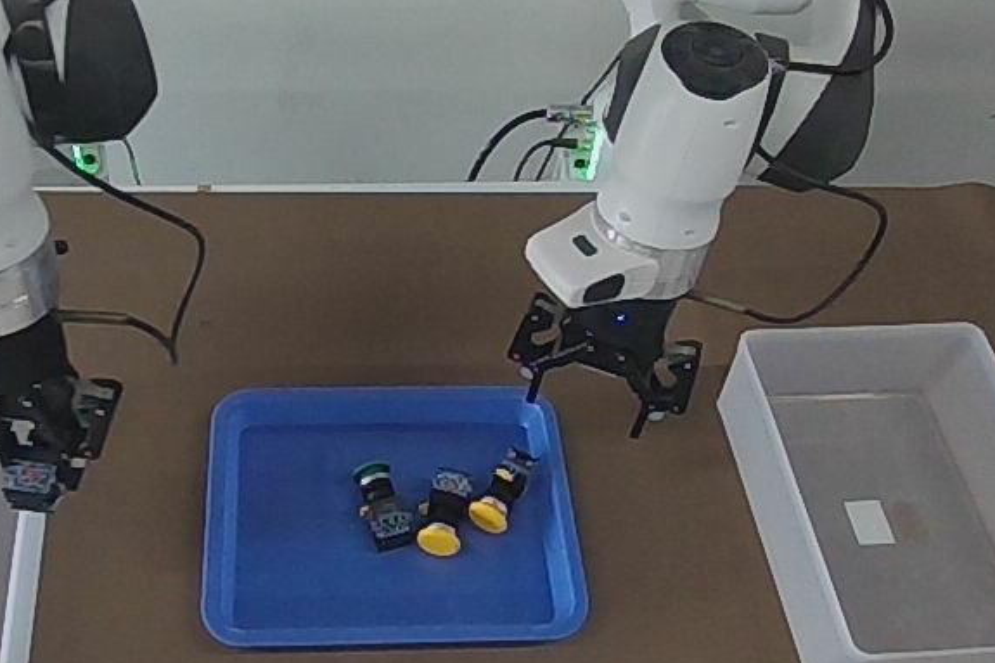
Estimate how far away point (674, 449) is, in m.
1.044
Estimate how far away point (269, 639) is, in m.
0.901
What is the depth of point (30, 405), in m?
0.703
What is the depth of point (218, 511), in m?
0.965
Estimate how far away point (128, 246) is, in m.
1.185
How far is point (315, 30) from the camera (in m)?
1.814
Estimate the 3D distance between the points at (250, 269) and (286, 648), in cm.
45.0
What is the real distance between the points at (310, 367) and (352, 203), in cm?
24.6
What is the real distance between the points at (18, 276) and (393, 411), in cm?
50.5
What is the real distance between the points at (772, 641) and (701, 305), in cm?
37.9
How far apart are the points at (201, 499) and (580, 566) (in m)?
0.350
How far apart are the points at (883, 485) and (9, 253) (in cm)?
83.3
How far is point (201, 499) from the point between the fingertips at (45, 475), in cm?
21.7
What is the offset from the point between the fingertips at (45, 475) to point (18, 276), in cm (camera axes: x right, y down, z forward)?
3.6, -12.8, -18.1
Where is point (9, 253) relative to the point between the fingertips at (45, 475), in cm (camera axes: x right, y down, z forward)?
3.4, -13.9, -19.3
